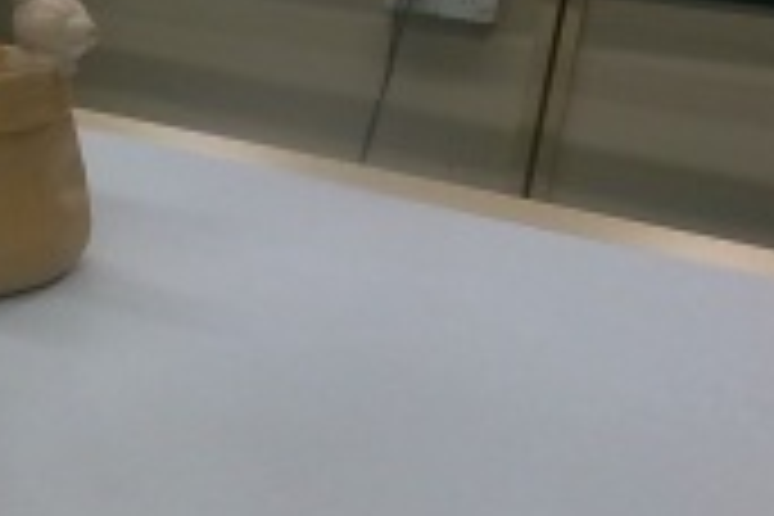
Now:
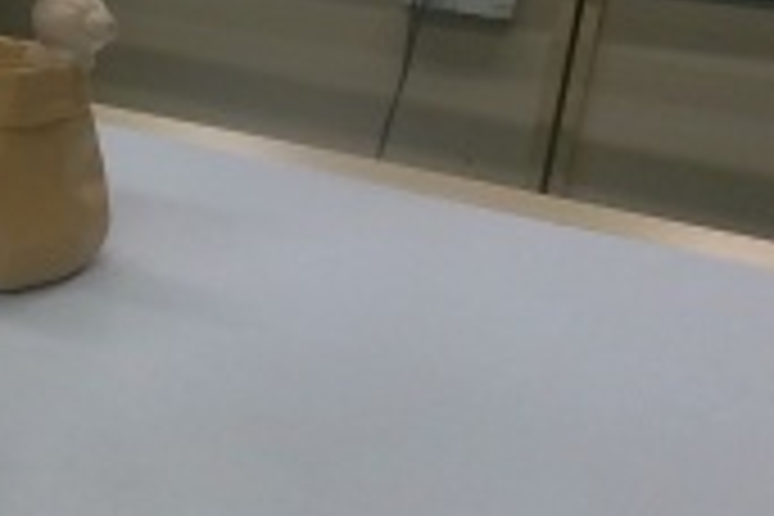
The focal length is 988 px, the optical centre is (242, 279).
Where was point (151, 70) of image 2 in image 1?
[134, 73]
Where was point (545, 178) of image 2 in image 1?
[527, 183]
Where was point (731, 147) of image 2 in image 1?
[711, 150]
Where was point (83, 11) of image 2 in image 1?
[64, 16]
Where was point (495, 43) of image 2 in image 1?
[478, 47]
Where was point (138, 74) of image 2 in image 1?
[120, 79]
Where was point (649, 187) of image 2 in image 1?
[630, 191]
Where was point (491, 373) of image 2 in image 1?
[473, 378]
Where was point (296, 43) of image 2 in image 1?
[279, 46]
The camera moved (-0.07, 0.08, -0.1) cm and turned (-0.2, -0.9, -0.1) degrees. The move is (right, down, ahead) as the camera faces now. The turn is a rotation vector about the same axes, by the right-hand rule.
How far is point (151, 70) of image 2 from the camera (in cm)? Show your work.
Same point in image 1: (134, 73)
Lens distortion: small
With the camera's turn undone = (134, 73) rotated by (0.2, 0.9, 0.1) degrees = (150, 70)
Parallax in x = 150 - 151 = -1 px, too small to triangulate
Depth by eye ≈ 172.6 cm
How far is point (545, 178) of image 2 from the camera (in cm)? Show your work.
Same point in image 1: (527, 183)
Lens distortion: small
With the camera's turn undone = (527, 183) rotated by (0.2, 0.9, 0.1) degrees = (544, 180)
Parallax in y = 180 - 178 = 2 px, too small to triangulate
Depth by eye ≈ 153.3 cm
